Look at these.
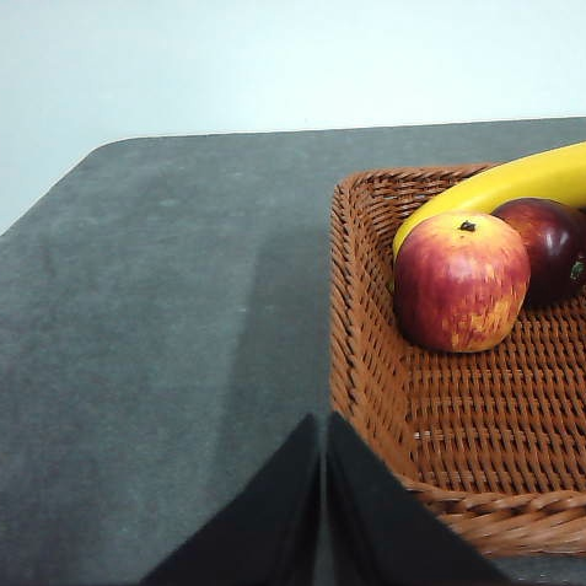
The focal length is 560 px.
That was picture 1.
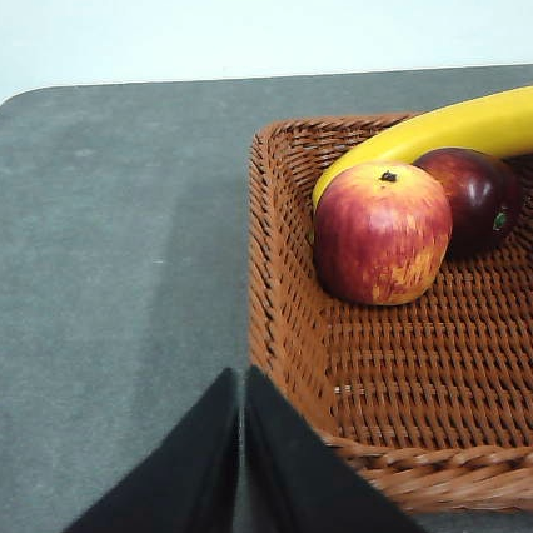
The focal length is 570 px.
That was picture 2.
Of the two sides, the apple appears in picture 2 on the right.
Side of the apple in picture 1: right.
